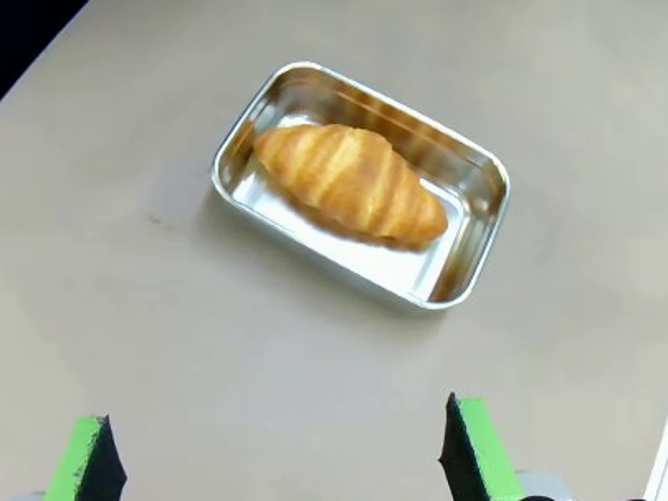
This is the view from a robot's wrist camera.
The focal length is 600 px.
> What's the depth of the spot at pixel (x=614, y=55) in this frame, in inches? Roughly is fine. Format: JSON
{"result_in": 22}
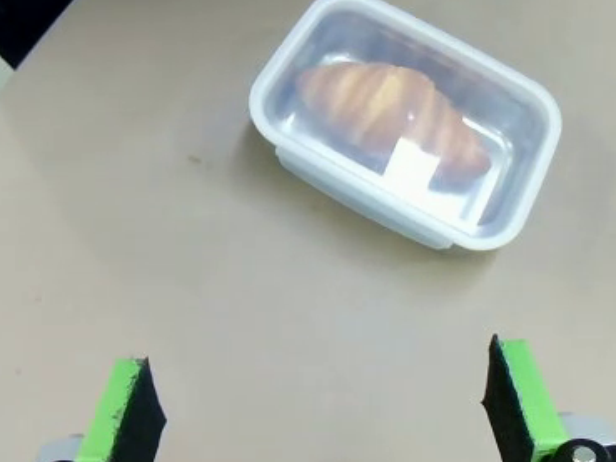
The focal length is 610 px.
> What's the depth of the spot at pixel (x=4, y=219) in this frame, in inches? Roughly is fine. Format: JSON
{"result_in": 16}
